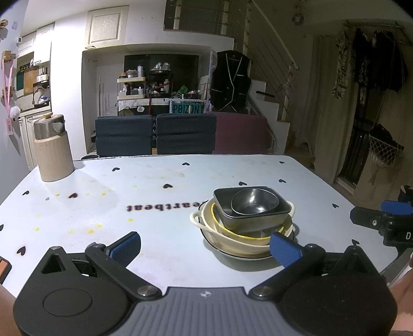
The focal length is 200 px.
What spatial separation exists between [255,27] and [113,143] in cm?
203.4

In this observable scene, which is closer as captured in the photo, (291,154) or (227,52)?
(227,52)

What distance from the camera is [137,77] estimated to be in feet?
6.179

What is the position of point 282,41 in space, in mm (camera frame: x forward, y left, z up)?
(1897, -911, 1572)

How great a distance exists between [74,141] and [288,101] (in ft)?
8.712

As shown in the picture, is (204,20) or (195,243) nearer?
(195,243)

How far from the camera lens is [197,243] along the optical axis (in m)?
0.365

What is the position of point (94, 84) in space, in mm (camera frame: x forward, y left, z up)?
(1996, 1366, 1074)

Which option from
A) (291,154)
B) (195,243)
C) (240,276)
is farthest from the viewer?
(291,154)

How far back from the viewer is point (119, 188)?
520 mm

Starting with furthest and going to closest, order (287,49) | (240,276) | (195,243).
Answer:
(287,49) > (195,243) > (240,276)

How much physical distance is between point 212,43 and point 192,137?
129.9 cm

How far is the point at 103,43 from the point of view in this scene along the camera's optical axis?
151.3 cm

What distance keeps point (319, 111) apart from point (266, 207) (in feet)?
9.417

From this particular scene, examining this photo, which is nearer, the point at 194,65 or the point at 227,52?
the point at 227,52

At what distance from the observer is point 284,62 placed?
2.068m

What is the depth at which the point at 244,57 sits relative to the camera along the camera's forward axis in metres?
1.895

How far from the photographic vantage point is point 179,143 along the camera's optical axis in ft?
3.819

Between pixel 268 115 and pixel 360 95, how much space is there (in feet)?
4.022

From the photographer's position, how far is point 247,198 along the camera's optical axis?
374 mm

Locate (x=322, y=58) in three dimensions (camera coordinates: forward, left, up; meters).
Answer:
(2.229, -1.732, 1.707)

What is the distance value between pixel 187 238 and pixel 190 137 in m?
0.871

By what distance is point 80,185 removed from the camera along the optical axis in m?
0.515
